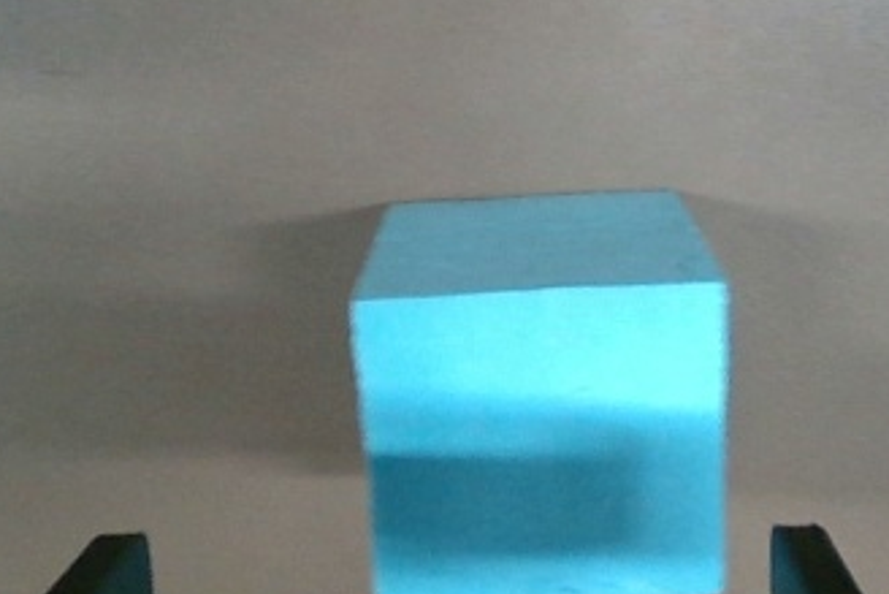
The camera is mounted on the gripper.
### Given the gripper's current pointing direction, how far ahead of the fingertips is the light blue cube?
Around 1.1 cm forward.

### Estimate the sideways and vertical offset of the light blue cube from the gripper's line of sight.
Adjust 1.1 cm to the right and 3.0 cm up.

